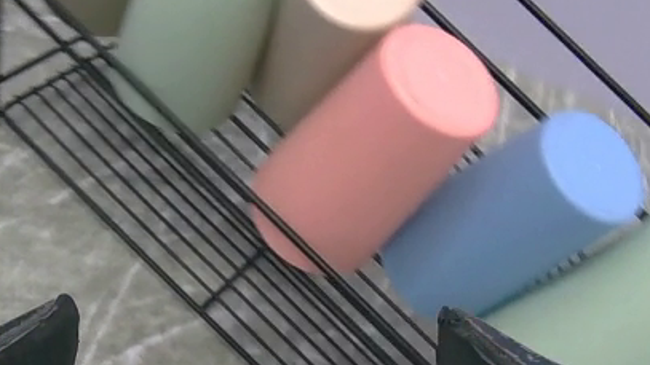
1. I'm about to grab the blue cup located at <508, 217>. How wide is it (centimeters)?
6.5 centimeters
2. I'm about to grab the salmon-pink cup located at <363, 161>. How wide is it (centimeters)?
6.5 centimeters
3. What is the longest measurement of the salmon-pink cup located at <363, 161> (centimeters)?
12.0 centimeters
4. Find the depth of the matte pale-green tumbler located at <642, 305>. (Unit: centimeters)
28.5 centimeters
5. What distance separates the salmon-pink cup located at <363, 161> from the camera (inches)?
11.0 inches
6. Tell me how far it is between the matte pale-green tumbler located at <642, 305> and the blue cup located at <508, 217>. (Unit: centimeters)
7.2 centimeters
